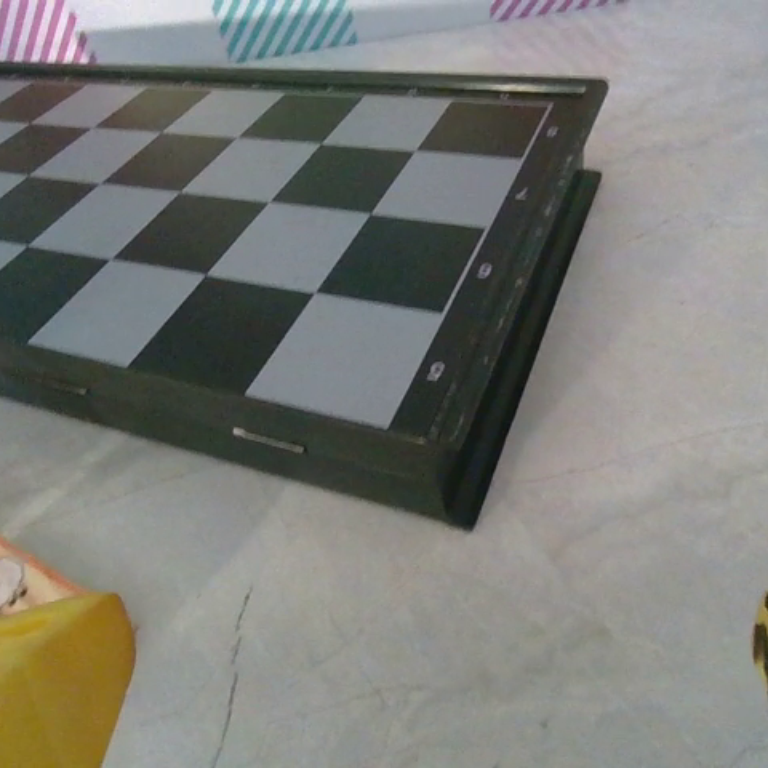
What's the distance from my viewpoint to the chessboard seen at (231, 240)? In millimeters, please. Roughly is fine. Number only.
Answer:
208
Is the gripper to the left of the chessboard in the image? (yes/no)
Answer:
No
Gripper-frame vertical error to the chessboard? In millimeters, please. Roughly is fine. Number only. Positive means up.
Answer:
24
